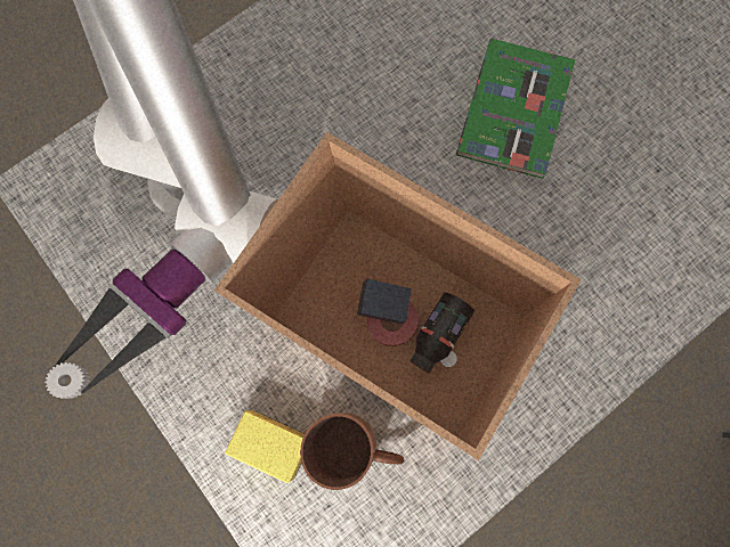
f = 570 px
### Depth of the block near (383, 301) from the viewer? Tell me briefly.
Close to 72.4 centimetres.

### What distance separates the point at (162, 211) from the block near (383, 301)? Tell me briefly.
It comes to 33.1 centimetres.

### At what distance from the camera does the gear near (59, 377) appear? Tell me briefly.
Maybe 65.3 centimetres.

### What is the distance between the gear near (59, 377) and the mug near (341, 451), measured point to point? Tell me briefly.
I get 33.8 centimetres.

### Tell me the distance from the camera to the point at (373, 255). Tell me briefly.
Roughly 79.3 centimetres.

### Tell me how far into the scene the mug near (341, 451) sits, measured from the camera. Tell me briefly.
The mug near (341, 451) sits about 73.5 centimetres away.

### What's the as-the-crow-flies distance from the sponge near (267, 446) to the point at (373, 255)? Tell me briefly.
They're about 28.3 centimetres apart.

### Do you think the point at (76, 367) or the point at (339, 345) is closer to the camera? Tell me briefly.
The nearer one is the point at (76, 367).

